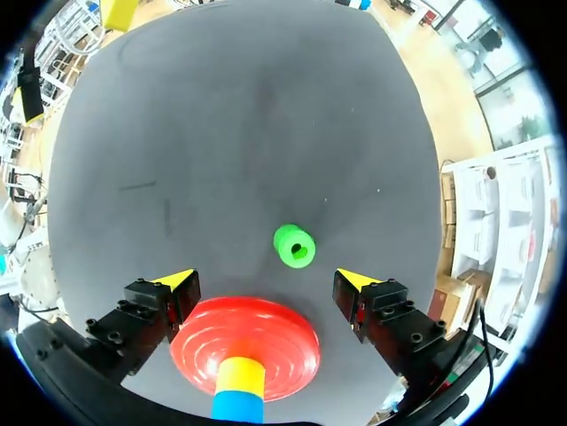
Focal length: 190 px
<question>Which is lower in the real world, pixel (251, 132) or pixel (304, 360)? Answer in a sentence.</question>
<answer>The one that's lower is pixel (251, 132).</answer>
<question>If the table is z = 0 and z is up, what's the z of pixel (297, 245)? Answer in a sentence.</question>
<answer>Measured up from the table, pixel (297, 245) is at 4.4cm.</answer>
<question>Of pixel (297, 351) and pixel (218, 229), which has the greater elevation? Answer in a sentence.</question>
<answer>Of pixel (297, 351) and pixel (218, 229), pixel (297, 351) is higher.</answer>
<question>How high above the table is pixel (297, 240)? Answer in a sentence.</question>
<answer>Measured up from the table, pixel (297, 240) is at 4.9cm.</answer>
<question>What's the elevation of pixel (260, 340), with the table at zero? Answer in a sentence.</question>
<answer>Pixel (260, 340) is 2.3cm above the table.</answer>
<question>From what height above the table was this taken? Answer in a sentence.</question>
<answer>The camera is 16.6cm above the table.</answer>
